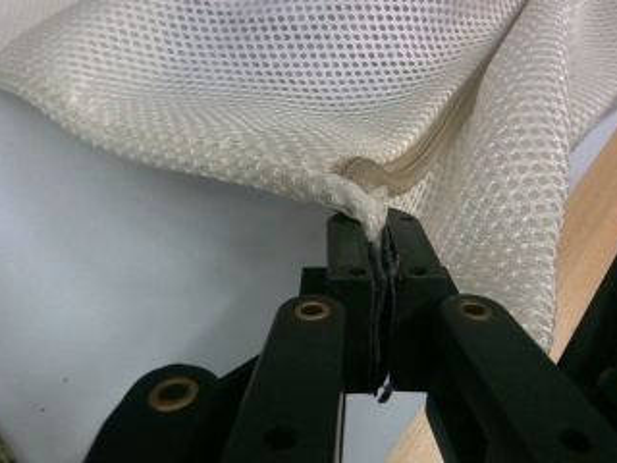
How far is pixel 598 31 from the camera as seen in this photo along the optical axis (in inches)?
8.73

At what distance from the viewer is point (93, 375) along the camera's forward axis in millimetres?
170

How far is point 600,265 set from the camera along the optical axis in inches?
9.10

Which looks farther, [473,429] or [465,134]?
[465,134]

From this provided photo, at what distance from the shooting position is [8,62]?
187 mm

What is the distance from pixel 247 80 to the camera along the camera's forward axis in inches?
7.22

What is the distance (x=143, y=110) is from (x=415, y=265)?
0.423ft

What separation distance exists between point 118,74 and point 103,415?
5.37 inches

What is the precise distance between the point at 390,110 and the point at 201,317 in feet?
0.396

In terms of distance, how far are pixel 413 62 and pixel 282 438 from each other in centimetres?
17.2

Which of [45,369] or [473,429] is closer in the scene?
[473,429]

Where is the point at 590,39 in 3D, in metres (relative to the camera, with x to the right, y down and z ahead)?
(0.156, -0.106, 0.222)

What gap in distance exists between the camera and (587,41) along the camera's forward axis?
0.222 meters

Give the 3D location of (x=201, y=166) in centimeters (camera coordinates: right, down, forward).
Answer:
(-3.2, -1.9, 12.6)

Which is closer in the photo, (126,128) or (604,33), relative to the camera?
(126,128)

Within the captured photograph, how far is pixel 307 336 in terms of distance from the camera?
66mm

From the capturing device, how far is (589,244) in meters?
0.236

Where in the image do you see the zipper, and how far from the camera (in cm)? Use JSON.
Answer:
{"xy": [432, 159], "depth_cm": 16.9}
